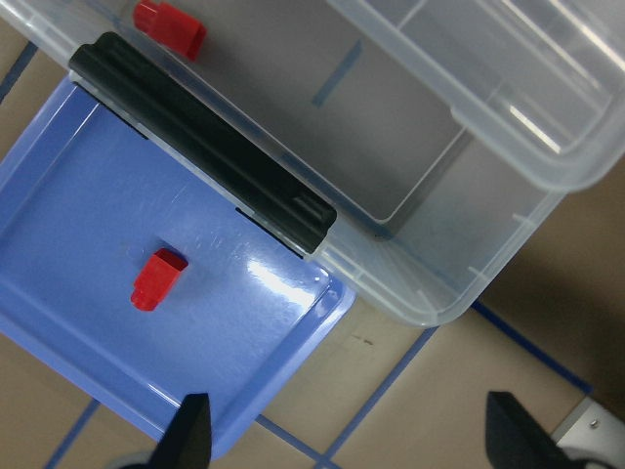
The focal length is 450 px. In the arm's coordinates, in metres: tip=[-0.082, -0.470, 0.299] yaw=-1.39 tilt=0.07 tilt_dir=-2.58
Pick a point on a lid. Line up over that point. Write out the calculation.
Lid: at (96, 199)
Spot straight below the gripper: (319, 243)
Offset right in the image ~ -0.220 m
Offset up in the image ~ 0.048 m
Image right, in the arm's axes = (cos(yaw), sin(yaw)) = (cos(-1.39), sin(-1.39)) = (0.180, -0.984)
Image up, in the arm's axes = (-sin(yaw), cos(yaw)) = (0.984, 0.180)
Move = offset right * image right + offset up * image up = -0.220 * (0.180, -0.984) + 0.048 * (0.984, 0.180) = (0.008, 0.225) m
Target = tip + move = (-0.082, -0.470) + (0.008, 0.225) = (-0.074, -0.245) m
Length of the move = sqrt(0.008**2 + 0.225**2) = 0.225 m
Lined up to begin with (within 0.02 m)? 0.225 >= 0.02, so no
